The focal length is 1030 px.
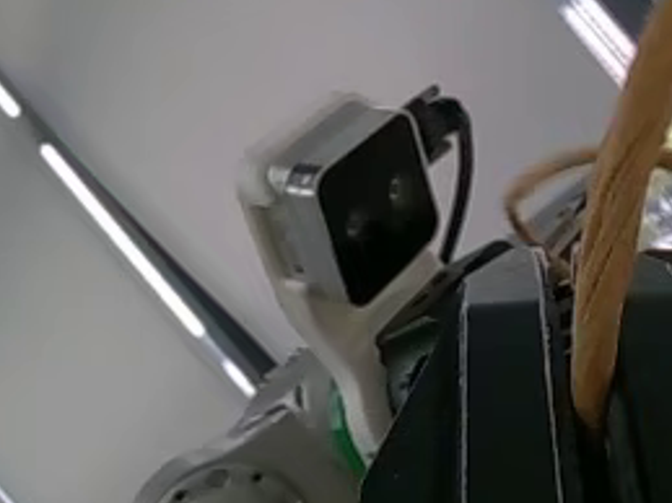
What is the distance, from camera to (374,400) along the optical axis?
10.77 inches

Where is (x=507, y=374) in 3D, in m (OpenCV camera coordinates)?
(0.012, 0.009, 0.071)

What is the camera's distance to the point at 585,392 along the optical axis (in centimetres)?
7.1

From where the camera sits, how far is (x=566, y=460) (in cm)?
6.6

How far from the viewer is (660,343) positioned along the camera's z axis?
71 millimetres

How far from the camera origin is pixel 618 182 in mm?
70

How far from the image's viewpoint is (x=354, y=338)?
0.271 meters

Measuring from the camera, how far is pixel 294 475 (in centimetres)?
31.1

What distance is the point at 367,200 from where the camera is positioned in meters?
0.267

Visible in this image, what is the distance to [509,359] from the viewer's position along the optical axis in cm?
7.3
